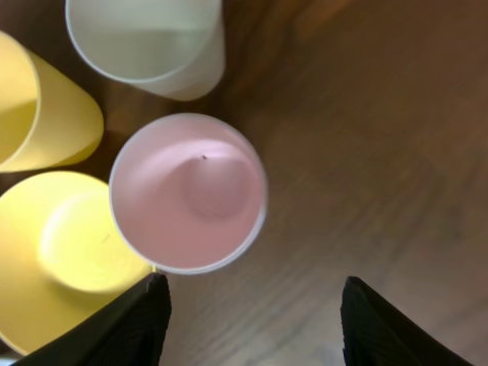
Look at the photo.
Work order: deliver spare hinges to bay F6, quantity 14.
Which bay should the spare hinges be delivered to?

The spare hinges should be delivered to bay F6.

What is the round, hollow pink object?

It is a pink cup.

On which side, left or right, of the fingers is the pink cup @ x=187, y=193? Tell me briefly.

Looks like left.

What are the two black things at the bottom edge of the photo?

Gripper fingers

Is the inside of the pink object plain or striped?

Plain

